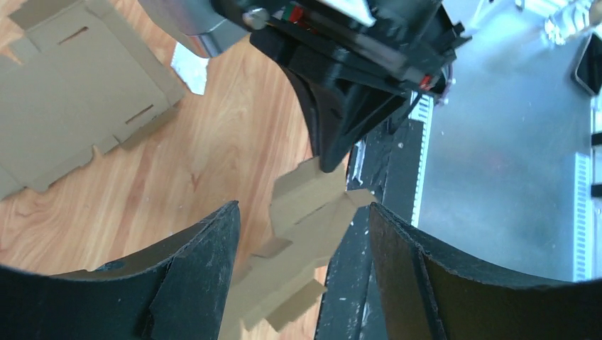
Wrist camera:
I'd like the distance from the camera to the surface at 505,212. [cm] 52.9
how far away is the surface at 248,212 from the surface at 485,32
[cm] 56.2
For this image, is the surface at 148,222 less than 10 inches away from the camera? No
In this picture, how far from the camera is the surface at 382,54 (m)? 0.115
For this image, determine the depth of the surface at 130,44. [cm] 39.0
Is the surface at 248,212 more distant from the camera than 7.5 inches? Yes
